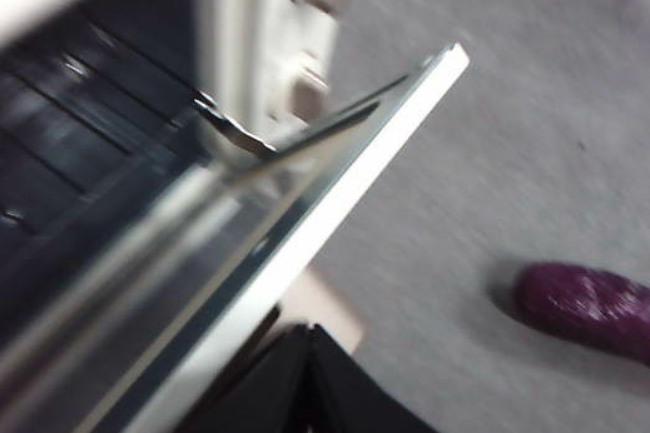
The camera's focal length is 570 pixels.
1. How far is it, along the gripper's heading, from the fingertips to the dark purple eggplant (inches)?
6.1 in
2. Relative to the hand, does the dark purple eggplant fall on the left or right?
right
